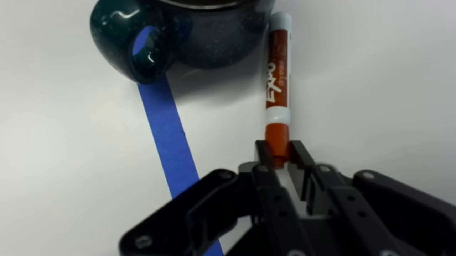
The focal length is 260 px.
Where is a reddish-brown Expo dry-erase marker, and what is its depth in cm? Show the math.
Location: (278, 81)
Opposite edges: (266, 90), (289, 91)
Size in the image = √((289 − 266)² + (91 − 90)²) = 23 px
Real size ≈ 1.6 cm
Distance = focal length × real size ÷ size in the image = 260 × 1.6 ÷ 23 = 18.1 cm
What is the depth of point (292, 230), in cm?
7.9
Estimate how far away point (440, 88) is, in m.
0.217
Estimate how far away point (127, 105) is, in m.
0.203
